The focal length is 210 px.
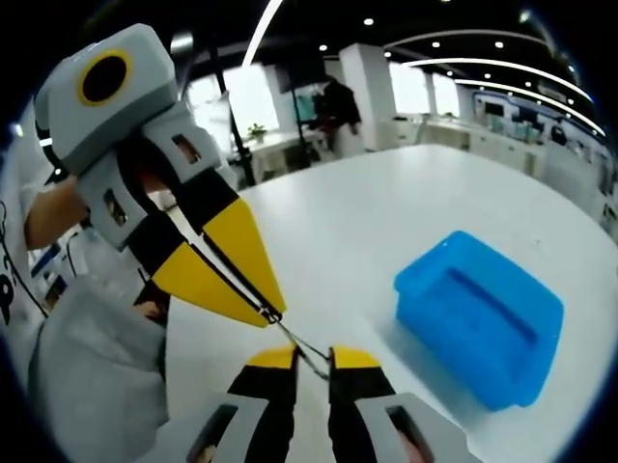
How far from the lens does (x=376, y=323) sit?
0.190 metres

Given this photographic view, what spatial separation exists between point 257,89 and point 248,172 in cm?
363.8

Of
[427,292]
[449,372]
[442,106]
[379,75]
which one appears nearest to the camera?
[449,372]

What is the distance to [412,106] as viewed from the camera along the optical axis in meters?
3.592

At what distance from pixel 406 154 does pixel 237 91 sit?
3.861 meters

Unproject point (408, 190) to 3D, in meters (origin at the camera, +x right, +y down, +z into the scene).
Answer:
(0.222, -0.125, 0.420)

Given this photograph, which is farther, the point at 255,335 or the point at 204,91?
the point at 204,91

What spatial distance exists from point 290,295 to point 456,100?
6.063 meters

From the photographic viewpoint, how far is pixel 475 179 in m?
0.429

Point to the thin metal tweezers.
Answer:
(300, 341)

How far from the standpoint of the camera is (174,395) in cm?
14.0

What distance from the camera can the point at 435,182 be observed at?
0.438 metres

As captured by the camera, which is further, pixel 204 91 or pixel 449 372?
pixel 204 91

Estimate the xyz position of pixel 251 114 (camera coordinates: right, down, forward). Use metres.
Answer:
(-1.175, -2.554, 3.286)

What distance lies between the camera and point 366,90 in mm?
2722

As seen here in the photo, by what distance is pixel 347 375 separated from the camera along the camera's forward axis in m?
0.070

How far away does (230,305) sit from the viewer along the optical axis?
0.067 meters

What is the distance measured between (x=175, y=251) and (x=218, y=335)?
187 millimetres
